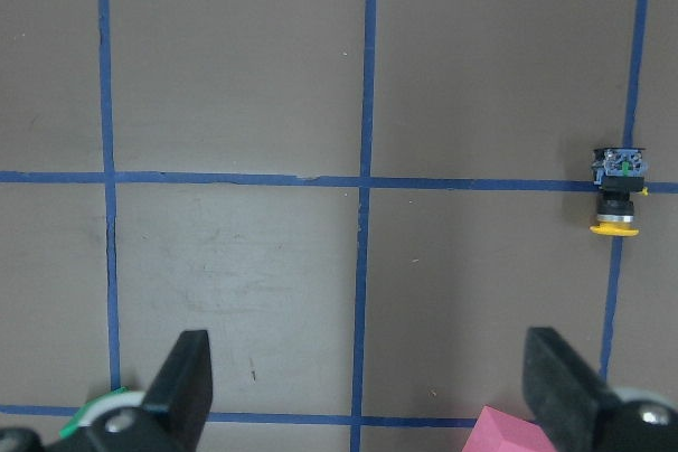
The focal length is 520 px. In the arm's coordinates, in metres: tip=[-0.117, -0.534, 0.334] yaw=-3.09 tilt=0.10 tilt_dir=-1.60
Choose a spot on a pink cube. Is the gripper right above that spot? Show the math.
Pink cube: pixel (507, 450)
Where the gripper would land: (347, 215)
Error right in the picture ~ 0.135 m
Error up in the picture ~ -0.199 m
Picture right, in the arm's axes = (cos(yaw), sin(yaw)) = (cos(-3.09), sin(-3.09)) = (-0.999, -0.052)
Picture up, in the arm's axes = (-sin(yaw), cos(yaw)) = (0.052, -0.999)
Move = error right * picture right + error up * picture up = 0.135 * (-0.999, -0.052) + (-0.199) * (0.052, -0.999) = (-0.145, 0.192) m
Goal = tip + move = (-0.117, -0.534) + (-0.145, 0.192) = (-0.262, -0.342) m
Distance to move = sqrt((-0.145)**2 + 0.192**2) = 0.241 m
Lined up (within 0.02 m)? 0.241 >= 0.02, so no
